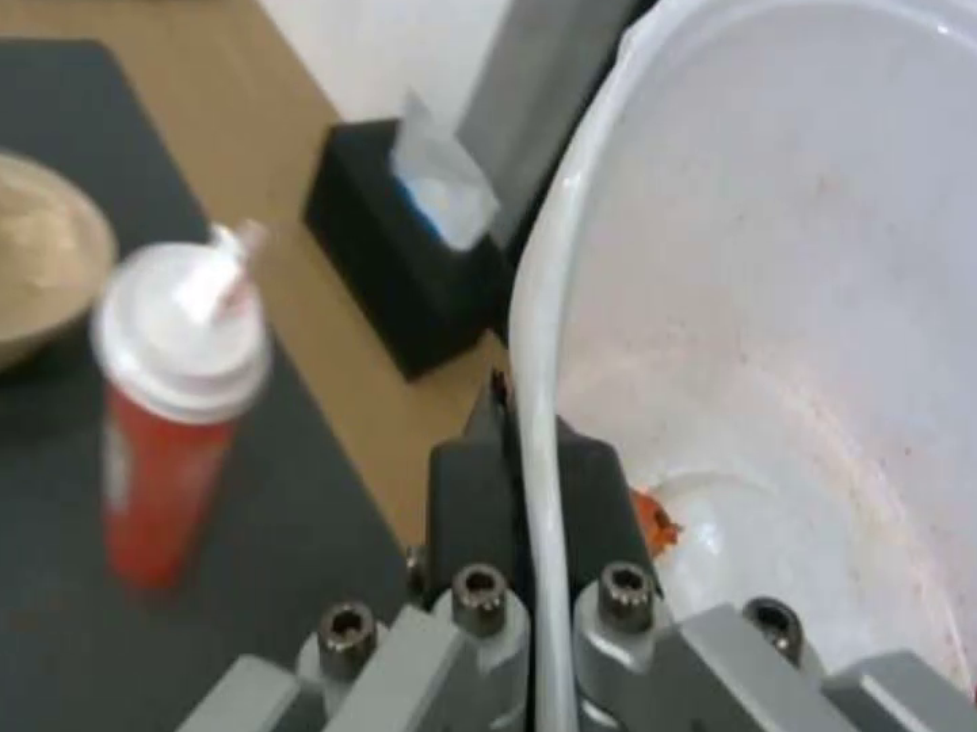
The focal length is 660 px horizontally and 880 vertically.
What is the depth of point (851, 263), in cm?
19.7
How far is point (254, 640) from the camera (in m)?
0.487
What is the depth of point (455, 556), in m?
0.106
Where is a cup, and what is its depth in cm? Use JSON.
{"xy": [180, 335], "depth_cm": 34.3}
